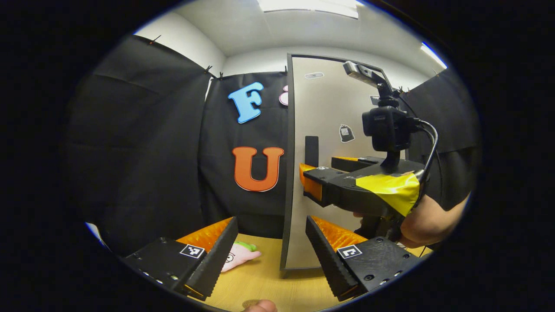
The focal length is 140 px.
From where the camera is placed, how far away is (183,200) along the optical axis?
65.0cm

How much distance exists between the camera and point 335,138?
0.315 m

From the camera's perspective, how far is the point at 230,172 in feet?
2.530

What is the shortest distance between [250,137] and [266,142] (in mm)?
108

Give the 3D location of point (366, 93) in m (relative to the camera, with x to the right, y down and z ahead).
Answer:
(0.279, -0.226, 0.320)

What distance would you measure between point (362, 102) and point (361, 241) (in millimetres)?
402

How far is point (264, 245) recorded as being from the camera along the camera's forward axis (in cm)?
61.9

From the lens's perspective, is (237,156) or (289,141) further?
(237,156)

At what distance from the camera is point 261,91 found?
84.8cm

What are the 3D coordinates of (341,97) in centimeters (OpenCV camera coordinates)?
(18.0, -19.1, 32.3)

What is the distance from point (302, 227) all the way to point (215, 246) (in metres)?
0.274

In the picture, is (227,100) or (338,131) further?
(227,100)

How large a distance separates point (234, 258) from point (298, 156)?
494 millimetres

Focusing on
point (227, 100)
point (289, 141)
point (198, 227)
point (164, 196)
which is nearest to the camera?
point (289, 141)

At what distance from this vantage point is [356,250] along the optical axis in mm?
61

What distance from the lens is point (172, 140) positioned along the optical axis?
0.616 meters

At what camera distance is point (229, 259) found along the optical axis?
36.6 centimetres
